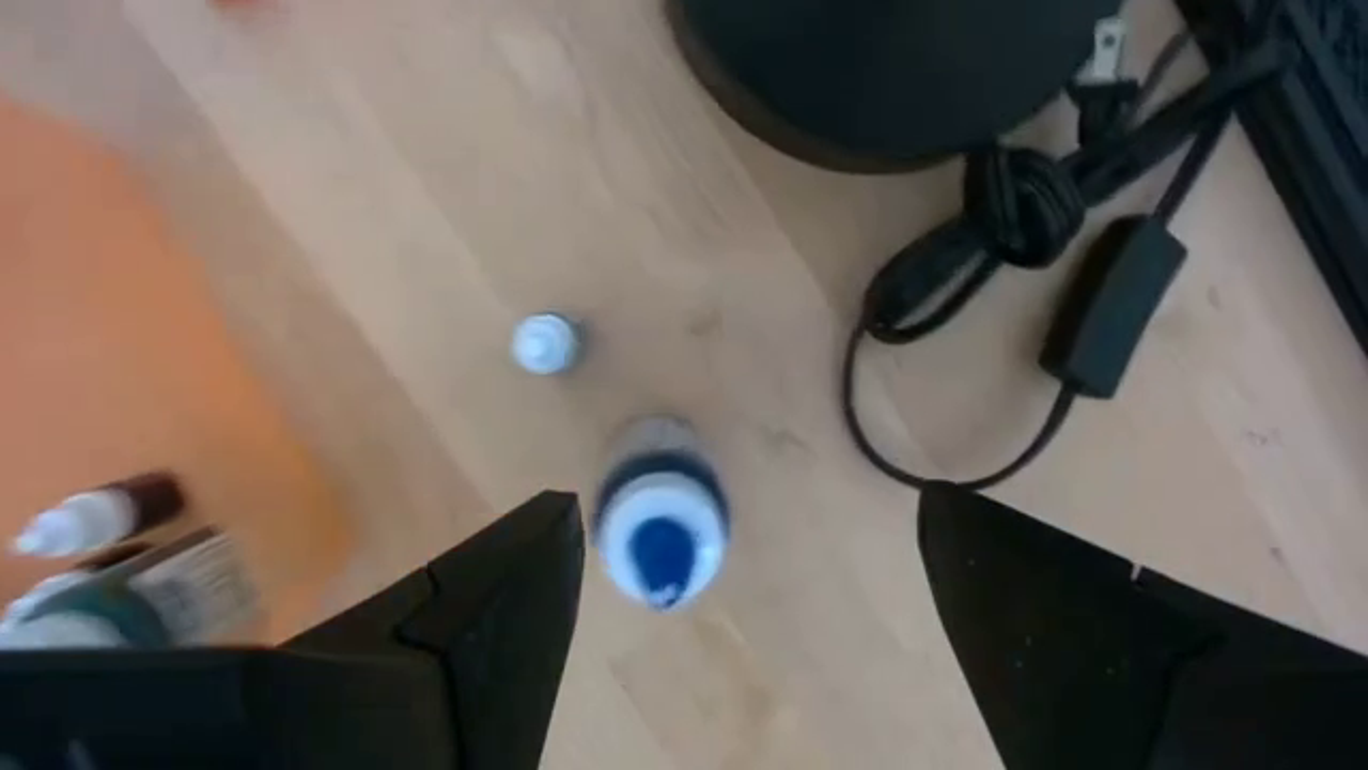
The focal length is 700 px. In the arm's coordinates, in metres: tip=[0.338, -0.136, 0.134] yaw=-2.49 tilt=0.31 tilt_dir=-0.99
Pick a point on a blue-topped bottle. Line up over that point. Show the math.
Blue-topped bottle: at (657, 533)
Going straight down, the gripper lands at: (705, 418)
Gap right in the image ≈ -0.016 m
Gap up in the image ≈ -0.017 m
Image right, in the arm's axes = (cos(yaw), sin(yaw)) = (cos(-2.49), sin(-2.49)) = (-0.795, -0.606)
Image up, in the arm's axes = (-sin(yaw), cos(yaw)) = (0.606, -0.795)
Move = gap right × image right + gap up × image up = -0.016 × (-0.795, -0.606) + (-0.017) × (0.606, -0.795) = (0.002, 0.023) m
Goal = tip + move = (0.338, -0.136) + (0.002, 0.023) = (0.340, -0.113) m
Length of the move = √(0.002² + 0.023²) = 0.023 m
Lined up before the move (within 0.02 m)? 0.023 ≥ 0.02, so no
